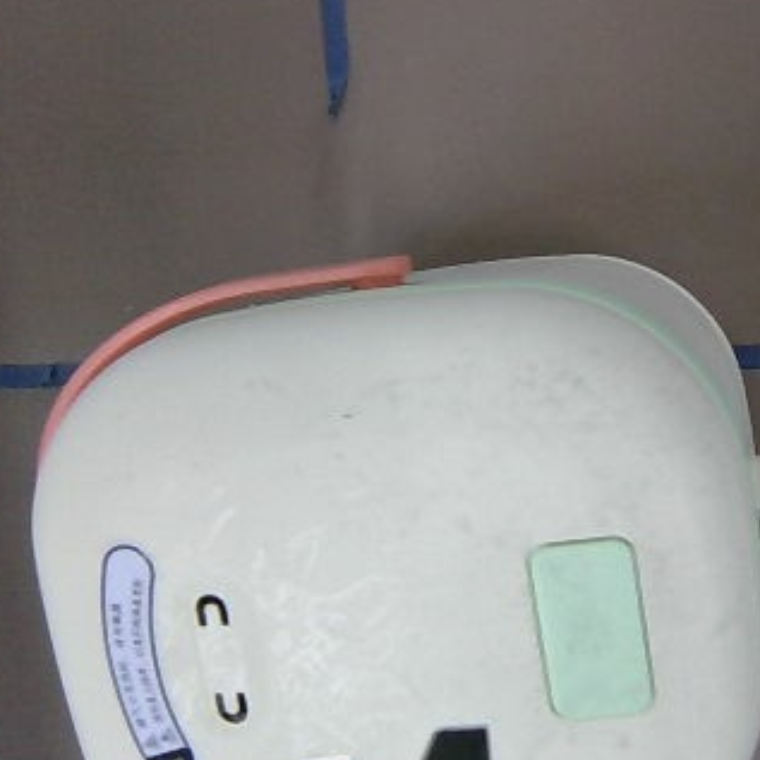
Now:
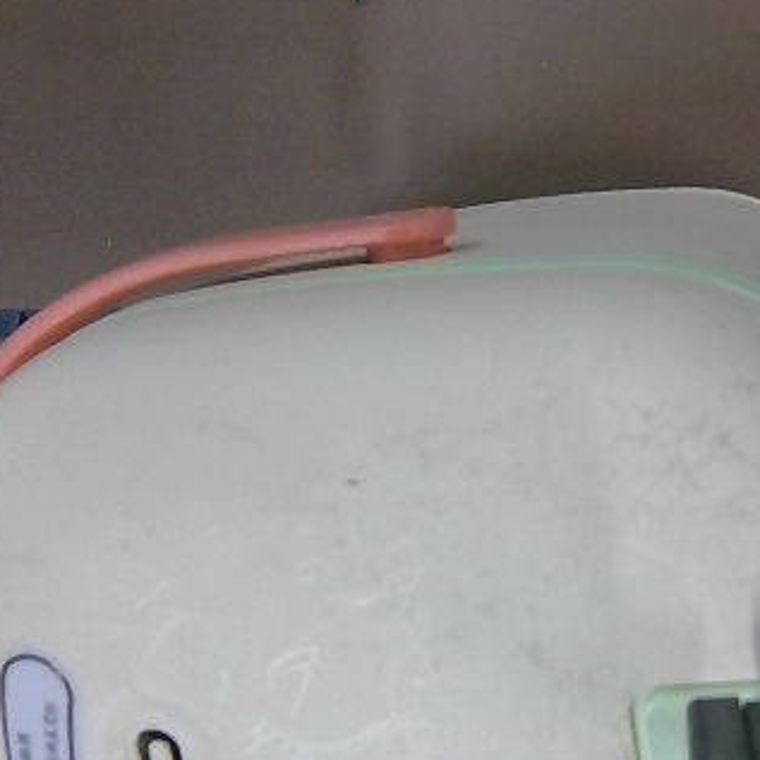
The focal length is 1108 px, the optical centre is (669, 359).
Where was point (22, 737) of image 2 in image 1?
[115, 606]
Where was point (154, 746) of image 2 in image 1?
[208, 608]
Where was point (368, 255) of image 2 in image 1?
[352, 285]
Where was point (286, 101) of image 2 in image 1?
[277, 197]
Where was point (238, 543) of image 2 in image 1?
[272, 460]
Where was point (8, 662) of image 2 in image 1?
[109, 552]
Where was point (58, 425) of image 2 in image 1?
[153, 389]
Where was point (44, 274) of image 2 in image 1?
[75, 335]
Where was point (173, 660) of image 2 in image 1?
[225, 543]
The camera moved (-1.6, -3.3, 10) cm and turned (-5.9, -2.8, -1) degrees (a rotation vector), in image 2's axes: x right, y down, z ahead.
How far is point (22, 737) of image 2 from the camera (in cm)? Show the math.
Same point in image 1: (115, 606)
Lens distortion: small
Without the rotation = (115, 606) rotated by (5.9, 2.8, 1) degrees = (187, 476)
Disparity in y = 476 − 737 = -261 px
Pixels from centre = 476 − 359 = 117 px
Depth = (focal length × move down − pixels from centre × move ahead) / disparity = (1108 × (-3.3) − 117 × 10) / (-261) = (-3656.4 − 1170) / (-261) = -4826.4 / (-261) = 18.5 cm
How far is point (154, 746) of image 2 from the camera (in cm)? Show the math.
Same point in image 1: (208, 608)
Lens distortion: small
Without the rotation = (208, 608) rotated by (5.9, 2.8, 1) degrees = (274, 480)
Disparity in y = 480 − 746 = -266 px
Pixels from centre = 480 − 359 = 121 px
Depth = (focal length × move down − pixels from centre × move ahead) / disparity = (1108 × (-3.3) − 121 × 10) / (-266) = (-3656.4 − 1210) / (-266) = -4866.4 / (-266) = 18.3 cm
